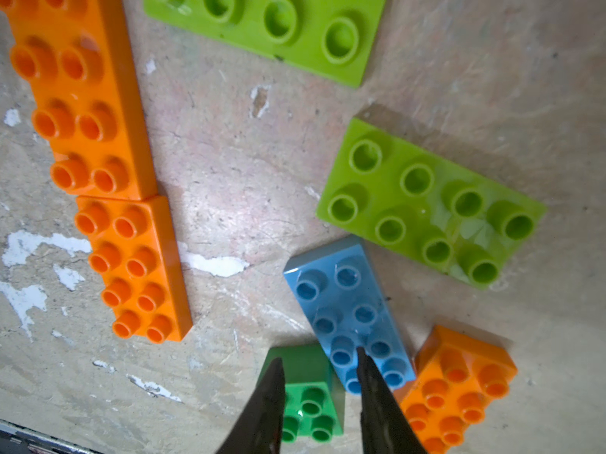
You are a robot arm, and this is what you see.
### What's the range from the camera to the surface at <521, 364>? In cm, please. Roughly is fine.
10 cm

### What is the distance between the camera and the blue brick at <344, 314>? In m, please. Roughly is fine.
0.10 m

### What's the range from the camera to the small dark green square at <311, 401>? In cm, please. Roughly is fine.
10 cm

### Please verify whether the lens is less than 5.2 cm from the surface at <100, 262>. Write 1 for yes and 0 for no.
0

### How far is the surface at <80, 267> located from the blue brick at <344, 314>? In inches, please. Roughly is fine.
5 in

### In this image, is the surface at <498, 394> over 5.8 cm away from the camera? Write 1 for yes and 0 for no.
1

